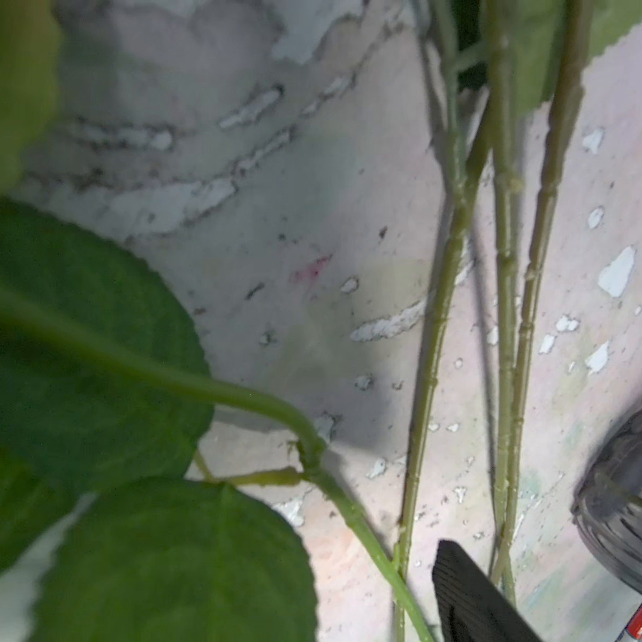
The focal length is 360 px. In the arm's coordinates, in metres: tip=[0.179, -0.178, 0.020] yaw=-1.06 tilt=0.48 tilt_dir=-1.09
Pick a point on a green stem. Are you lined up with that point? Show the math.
Green stem: at (569, 90)
Spot straight below the gripper: (299, 516)
Offset right in the picture ≈ 0.067 m
Offset up in the picture ≈ 0.100 m
Picture right, in the arm's axes = (cos(yaw), sin(yaw)) = (cos(-1.06), sin(-1.06)) = (0.489, -0.872)
Picture up, in the arm's axes = (-sin(yaw), cos(yaw)) = (0.872, 0.489)
Move = offset right × picture right + offset up × picture up = 0.067 × (0.489, -0.872) + 0.100 × (0.872, 0.489) = (0.120, -0.010) m
Target = tip + move = (0.179, -0.178) + (0.120, -0.010) = (0.299, -0.188) m
Distance to move = √(0.120² + (-0.010)²) = 0.120 m
Lined up (within 0.02 m)? 0.120 ≥ 0.02, so no
